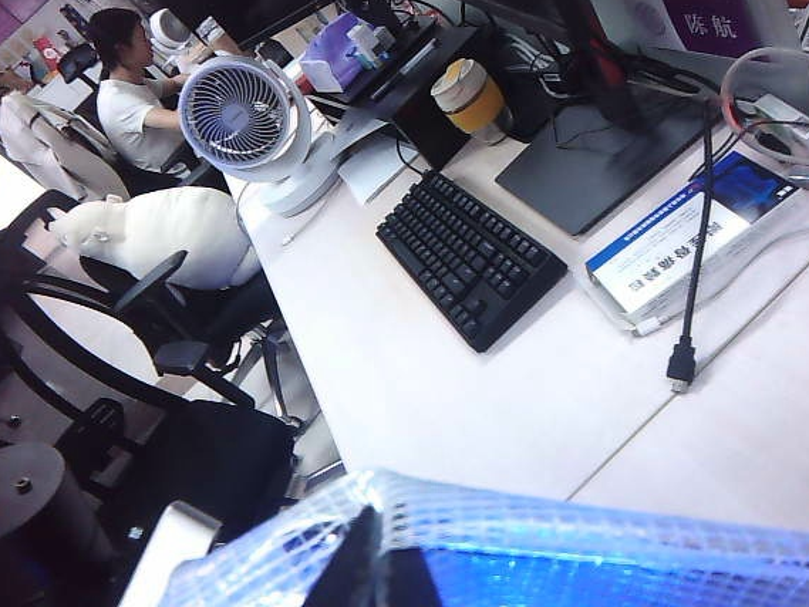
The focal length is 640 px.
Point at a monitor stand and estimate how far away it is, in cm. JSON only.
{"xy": [573, 176], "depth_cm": 80.3}
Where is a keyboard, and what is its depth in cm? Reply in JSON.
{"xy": [478, 266], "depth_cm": 75.9}
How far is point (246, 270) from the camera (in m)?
1.960
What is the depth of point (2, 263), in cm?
155.6
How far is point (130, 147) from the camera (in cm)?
255.8
